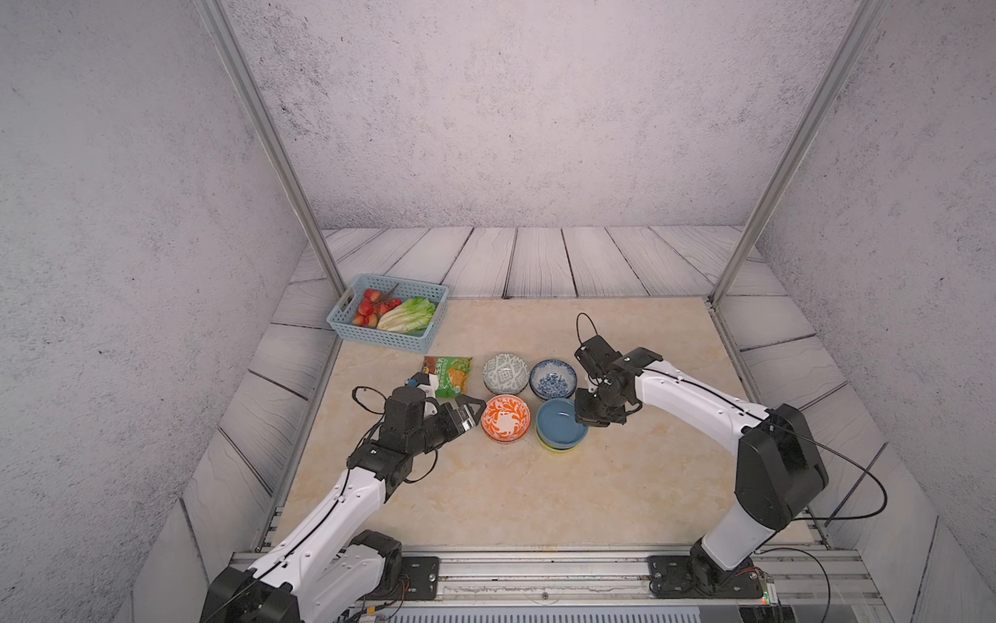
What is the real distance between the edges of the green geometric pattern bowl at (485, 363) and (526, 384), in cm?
11.5
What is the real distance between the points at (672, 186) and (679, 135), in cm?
12.6
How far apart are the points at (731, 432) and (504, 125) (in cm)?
76.2
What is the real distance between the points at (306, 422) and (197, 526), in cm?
35.2
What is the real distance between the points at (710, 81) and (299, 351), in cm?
113.8
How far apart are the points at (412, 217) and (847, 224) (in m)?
0.987
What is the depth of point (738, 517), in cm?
54.8
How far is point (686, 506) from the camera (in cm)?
83.8
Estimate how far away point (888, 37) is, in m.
0.701
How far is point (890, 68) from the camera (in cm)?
69.5
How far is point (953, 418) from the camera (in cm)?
60.3
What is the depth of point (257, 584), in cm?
41.6
